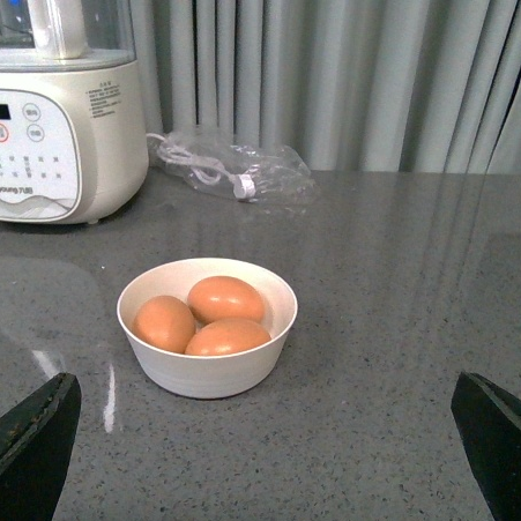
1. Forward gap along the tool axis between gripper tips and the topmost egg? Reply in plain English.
I'd say 203 mm.
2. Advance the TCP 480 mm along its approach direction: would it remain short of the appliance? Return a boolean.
false
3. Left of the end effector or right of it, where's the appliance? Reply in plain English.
Left, no doubt.
